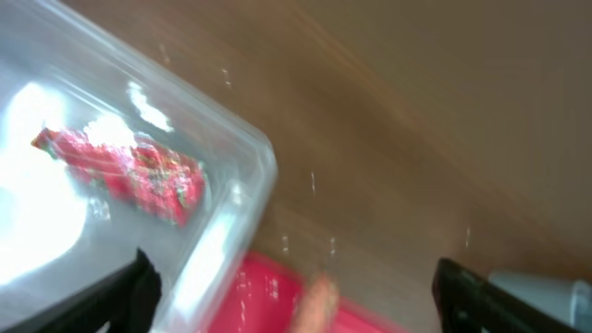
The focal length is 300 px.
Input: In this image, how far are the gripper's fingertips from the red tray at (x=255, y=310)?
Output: about 23.1 centimetres
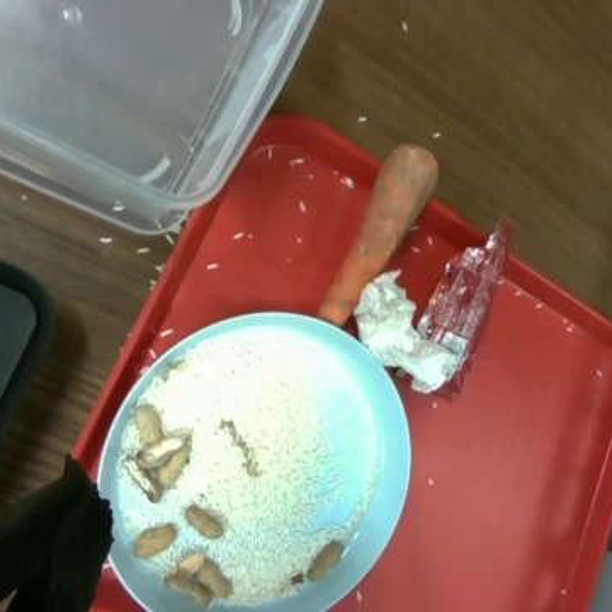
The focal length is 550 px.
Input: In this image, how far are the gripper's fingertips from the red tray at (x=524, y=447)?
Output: about 36.4 centimetres
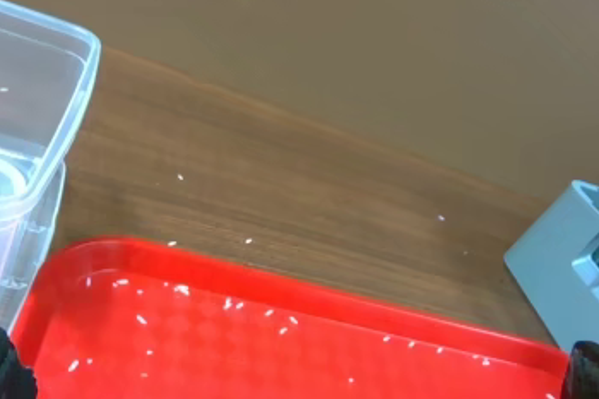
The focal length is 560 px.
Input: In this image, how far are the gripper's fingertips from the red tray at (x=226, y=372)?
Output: about 21.9 centimetres
